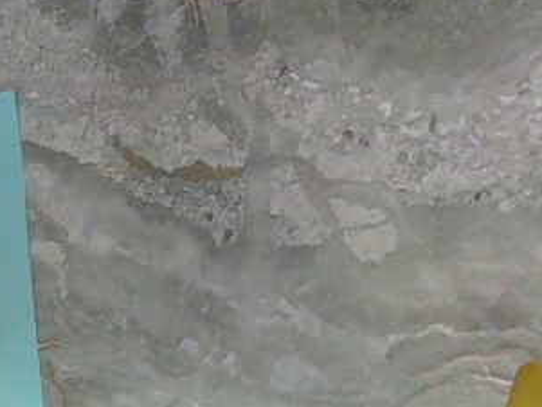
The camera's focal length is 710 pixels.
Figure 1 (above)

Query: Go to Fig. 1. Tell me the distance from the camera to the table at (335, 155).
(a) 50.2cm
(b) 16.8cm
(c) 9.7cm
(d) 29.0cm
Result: b
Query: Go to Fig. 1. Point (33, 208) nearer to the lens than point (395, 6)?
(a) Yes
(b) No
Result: b
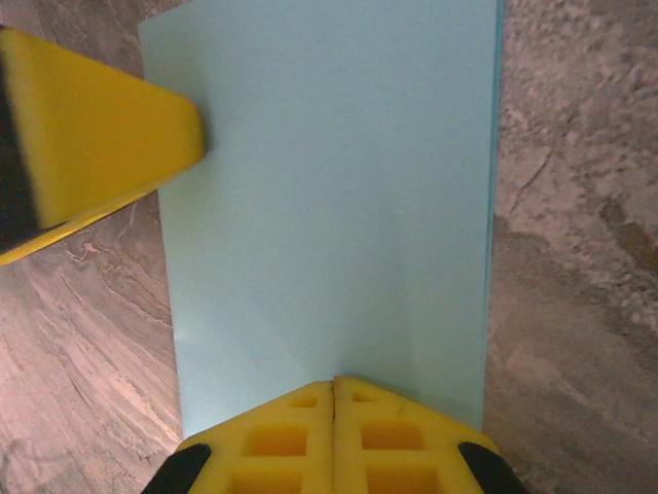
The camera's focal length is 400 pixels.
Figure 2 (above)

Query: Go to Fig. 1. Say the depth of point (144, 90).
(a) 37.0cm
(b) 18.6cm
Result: b
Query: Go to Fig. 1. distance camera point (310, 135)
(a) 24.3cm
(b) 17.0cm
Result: b
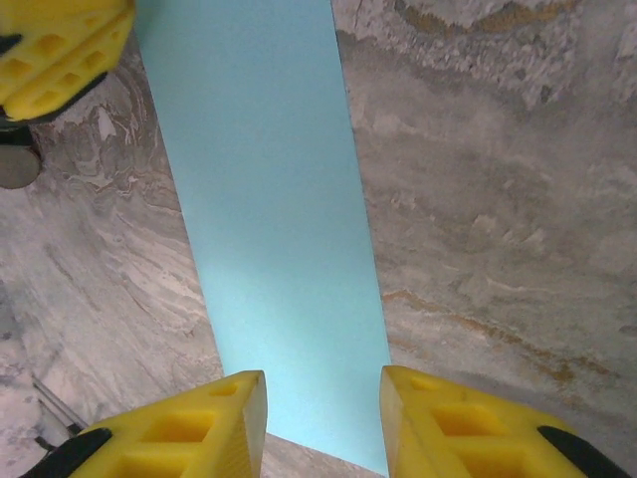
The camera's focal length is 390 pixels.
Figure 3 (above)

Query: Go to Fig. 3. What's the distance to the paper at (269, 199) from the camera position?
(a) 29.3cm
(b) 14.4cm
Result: b
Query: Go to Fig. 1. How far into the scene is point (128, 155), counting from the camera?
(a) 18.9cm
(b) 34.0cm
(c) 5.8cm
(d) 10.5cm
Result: a
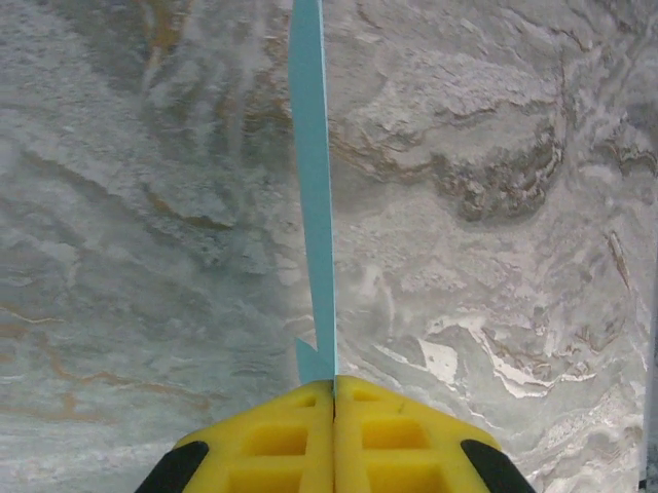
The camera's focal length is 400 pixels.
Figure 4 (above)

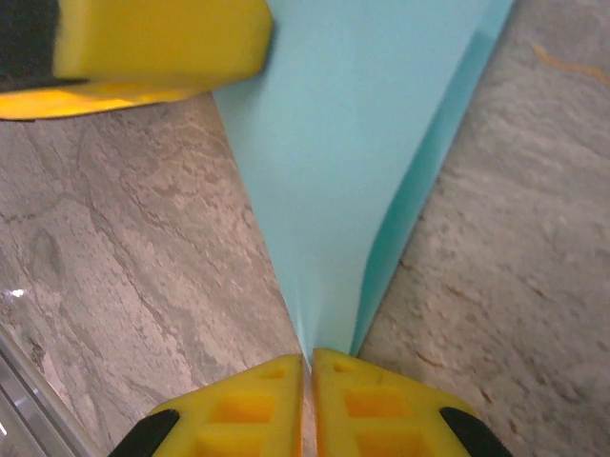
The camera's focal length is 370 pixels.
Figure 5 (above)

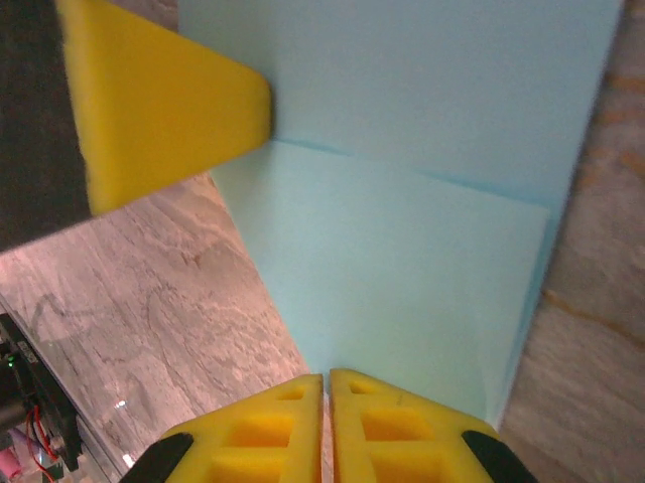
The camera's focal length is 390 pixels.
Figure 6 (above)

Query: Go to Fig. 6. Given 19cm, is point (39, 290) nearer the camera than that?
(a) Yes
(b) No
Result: b
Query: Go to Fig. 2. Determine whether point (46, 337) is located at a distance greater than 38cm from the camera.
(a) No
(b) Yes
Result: a
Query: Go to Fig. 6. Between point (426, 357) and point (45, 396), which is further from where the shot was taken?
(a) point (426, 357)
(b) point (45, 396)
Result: b
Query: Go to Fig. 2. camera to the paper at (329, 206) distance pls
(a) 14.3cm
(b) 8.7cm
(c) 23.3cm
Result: b
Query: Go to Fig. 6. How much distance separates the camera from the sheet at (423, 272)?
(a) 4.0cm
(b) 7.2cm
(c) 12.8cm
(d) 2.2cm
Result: b
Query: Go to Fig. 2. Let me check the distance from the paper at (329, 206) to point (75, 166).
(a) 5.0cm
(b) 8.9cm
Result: a
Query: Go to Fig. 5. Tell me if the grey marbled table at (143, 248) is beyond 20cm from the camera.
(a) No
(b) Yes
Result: a
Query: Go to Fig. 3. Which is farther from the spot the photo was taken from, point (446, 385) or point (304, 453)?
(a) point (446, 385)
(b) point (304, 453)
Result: b
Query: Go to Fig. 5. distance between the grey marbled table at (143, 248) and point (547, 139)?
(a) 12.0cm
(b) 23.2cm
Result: a
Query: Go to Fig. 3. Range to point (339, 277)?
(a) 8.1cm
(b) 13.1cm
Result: b
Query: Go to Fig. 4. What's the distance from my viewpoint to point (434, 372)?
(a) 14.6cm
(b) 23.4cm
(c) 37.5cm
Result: b
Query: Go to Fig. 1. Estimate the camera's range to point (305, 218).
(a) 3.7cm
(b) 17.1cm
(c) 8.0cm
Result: b
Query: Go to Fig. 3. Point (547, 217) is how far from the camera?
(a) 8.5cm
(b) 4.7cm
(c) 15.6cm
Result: a
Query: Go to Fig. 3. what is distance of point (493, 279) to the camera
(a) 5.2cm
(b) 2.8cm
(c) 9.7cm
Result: c
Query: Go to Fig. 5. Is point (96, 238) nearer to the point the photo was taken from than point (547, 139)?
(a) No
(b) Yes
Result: a
